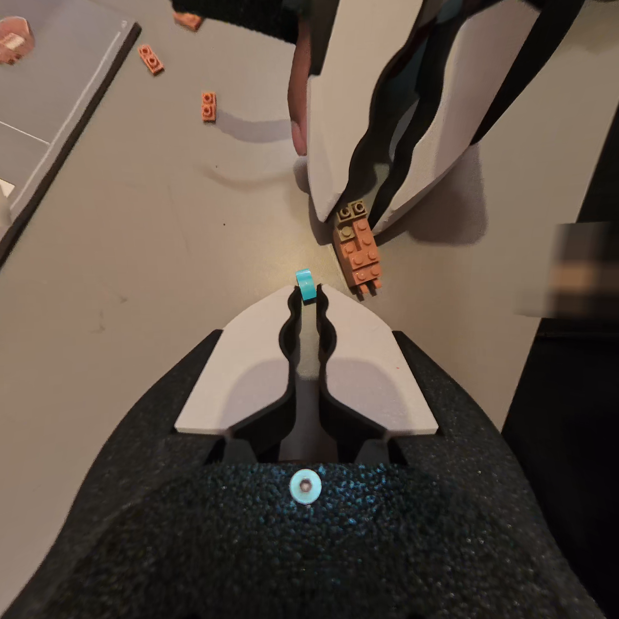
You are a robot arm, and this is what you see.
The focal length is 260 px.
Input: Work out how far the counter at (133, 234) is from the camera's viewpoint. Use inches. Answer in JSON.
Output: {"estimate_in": 6}
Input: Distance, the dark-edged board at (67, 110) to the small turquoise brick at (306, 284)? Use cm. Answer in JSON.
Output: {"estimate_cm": 18}
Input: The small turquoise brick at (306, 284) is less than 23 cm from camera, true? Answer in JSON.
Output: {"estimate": true}
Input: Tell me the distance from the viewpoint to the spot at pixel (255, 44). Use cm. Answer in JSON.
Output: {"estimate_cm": 17}
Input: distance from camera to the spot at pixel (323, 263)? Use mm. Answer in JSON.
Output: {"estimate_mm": 153}
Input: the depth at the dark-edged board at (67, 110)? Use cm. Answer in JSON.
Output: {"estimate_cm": 16}
